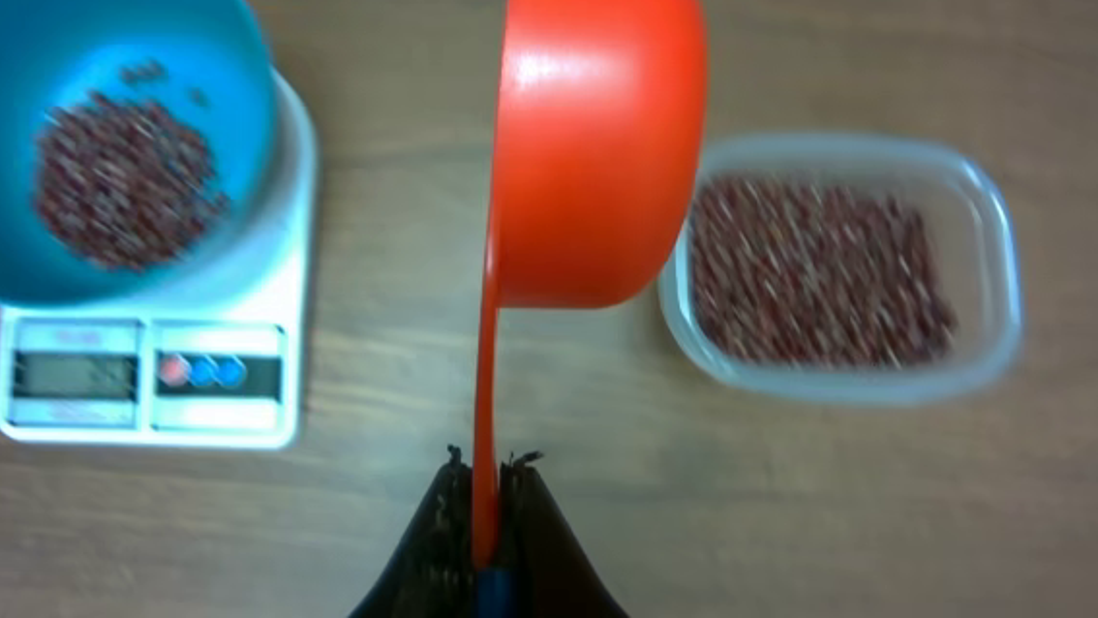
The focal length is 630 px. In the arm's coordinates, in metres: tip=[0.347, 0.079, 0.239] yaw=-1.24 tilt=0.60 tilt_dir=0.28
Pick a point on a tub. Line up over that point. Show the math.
Tub: pixel (998, 212)
Spot straight below the gripper: (488, 410)
Error right in the image ≈ 0.230 m
Error up in the image ≈ 0.094 m
Image right, in the arm's axes = (cos(yaw), sin(yaw)) = (cos(-1.24), sin(-1.24)) = (0.325, -0.946)
Image up, in the arm's axes = (-sin(yaw), cos(yaw)) = (0.946, 0.325)
Move = error right × image right + error up × image up = 0.230 × (0.325, -0.946) + 0.094 × (0.946, 0.325) = (0.164, -0.187) m
Target = tip + move = (0.347, 0.079) + (0.164, -0.187) = (0.511, -0.108) m
Distance to move = √(0.164² + (-0.187)²) = 0.249 m
Lined up before the move (within 0.02 m)? 0.249 ≥ 0.02, so no
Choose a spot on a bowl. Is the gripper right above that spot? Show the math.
Bowl: pixel (6, 57)
Spot straight below the gripper: (488, 410)
Error right in the image ≈ -0.231 m
Error up in the image ≈ 0.163 m
Image right, in the arm's axes = (cos(yaw), sin(yaw)) = (cos(-1.24), sin(-1.24)) = (0.325, -0.946)
Image up, in the arm's axes = (-sin(yaw), cos(yaw)) = (0.946, 0.325)
Move = error right × image right + error up × image up = -0.231 × (0.325, -0.946) + 0.163 × (0.946, 0.325) = (0.079, 0.272) m
Target = tip + move = (0.347, 0.079) + (0.079, 0.272) = (0.426, 0.351) m
Distance to move = √(0.079² + 0.272²) = 0.283 m
Lined up (within 0.02 m)? 0.283 ≥ 0.02, so no
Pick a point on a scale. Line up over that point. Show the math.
Scale: pixel (144, 376)
Spot straight below the gripper: (488, 410)
Error right in the image ≈ -0.178 m
Error up in the image ≈ 0.016 m
Image right, in the arm's axes = (cos(yaw), sin(yaw)) = (cos(-1.24), sin(-1.24)) = (0.325, -0.946)
Image up, in the arm's axes = (-sin(yaw), cos(yaw)) = (0.946, 0.325)
Move = error right × image right + error up × image up = -0.178 × (0.325, -0.946) + 0.016 × (0.946, 0.325) = (-0.043, 0.174) m
Target = tip + move = (0.347, 0.079) + (-0.043, 0.174) = (0.304, 0.253) m
Distance to move = √((-0.043)² + 0.174²) = 0.179 m
Lined up before the move (within 0.02 m)? 0.179 ≥ 0.02, so no
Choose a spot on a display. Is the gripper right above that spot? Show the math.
Display: pixel (74, 376)
Spot straight below the gripper: (488, 410)
Error right in the image ≈ -0.214 m
Error up in the image ≈ 0.015 m
Image right, in the arm's axes = (cos(yaw), sin(yaw)) = (cos(-1.24), sin(-1.24)) = (0.325, -0.946)
Image up, in the arm's axes = (-sin(yaw), cos(yaw)) = (0.946, 0.325)
Move = error right × image right + error up × image up = -0.214 × (0.325, -0.946) + 0.015 × (0.946, 0.325) = (-0.055, 0.207) m
Target = tip + move = (0.347, 0.079) + (-0.055, 0.207) = (0.292, 0.286) m
Distance to move = √((-0.055)² + 0.207²) = 0.214 m
Lined up (within 0.02 m)? 0.214 ≥ 0.02, so no
